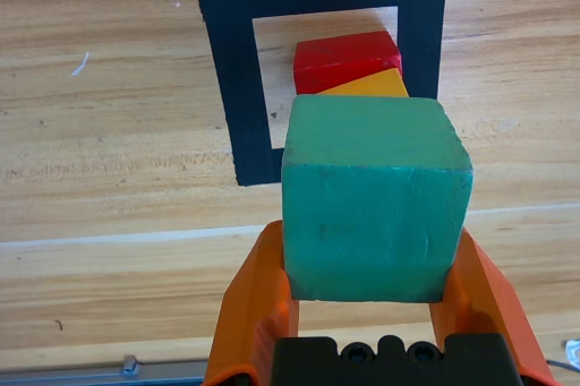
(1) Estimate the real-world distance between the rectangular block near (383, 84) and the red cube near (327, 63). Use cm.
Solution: 2.2 centimetres
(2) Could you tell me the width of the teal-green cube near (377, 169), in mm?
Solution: 42 millimetres
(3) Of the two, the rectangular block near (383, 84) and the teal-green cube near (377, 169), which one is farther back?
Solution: the rectangular block
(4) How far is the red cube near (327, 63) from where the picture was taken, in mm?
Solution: 163 millimetres
